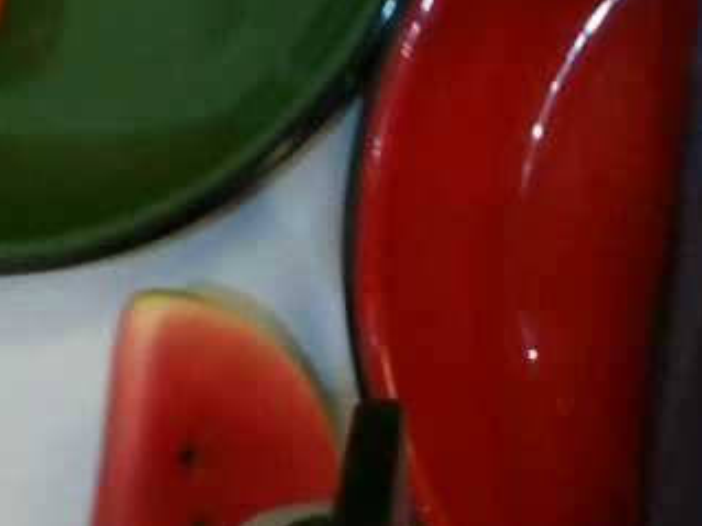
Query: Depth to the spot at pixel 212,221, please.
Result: Maybe 33.3 cm.
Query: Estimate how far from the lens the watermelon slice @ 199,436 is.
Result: 26.4 cm, roughly.
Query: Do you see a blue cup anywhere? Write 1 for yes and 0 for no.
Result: 0
